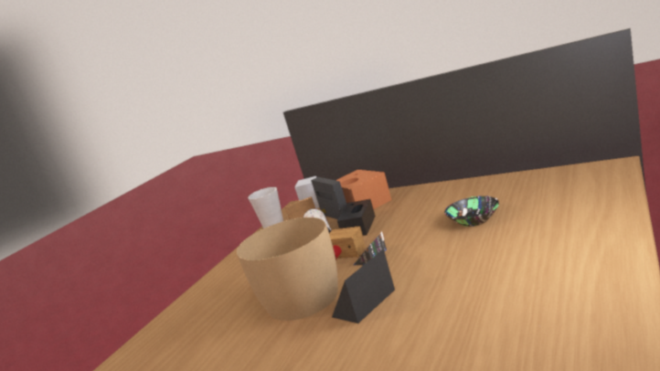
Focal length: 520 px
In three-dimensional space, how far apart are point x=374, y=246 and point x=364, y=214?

Roughly 159 mm

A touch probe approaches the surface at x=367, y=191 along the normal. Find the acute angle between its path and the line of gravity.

Roughly 90°

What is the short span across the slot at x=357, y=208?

Roughly 24 mm

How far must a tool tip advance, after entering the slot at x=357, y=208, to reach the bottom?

Roughly 12 mm

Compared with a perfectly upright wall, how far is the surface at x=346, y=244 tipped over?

Roughly 1°

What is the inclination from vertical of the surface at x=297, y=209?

Roughly 0°

